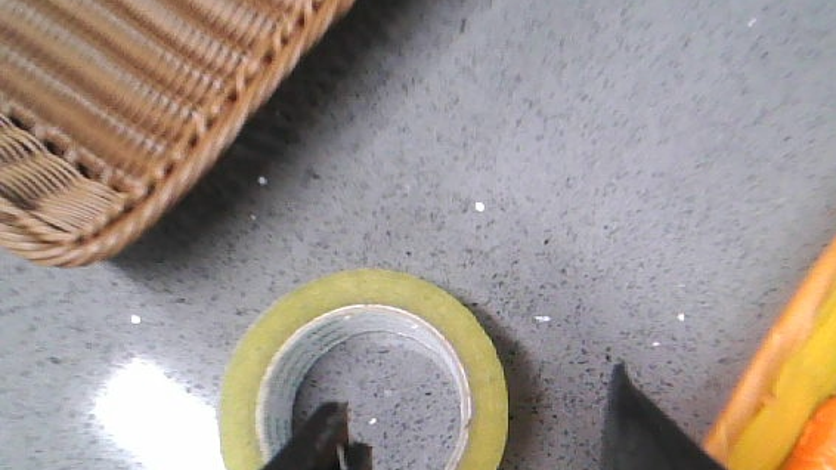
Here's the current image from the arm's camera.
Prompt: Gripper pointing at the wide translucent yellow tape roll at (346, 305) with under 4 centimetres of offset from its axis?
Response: No.

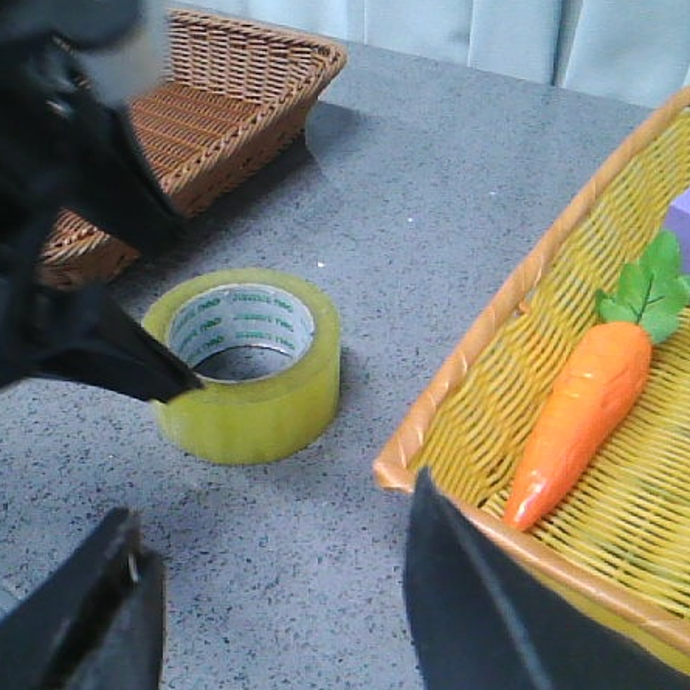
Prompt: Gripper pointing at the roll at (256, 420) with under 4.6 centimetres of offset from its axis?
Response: No.

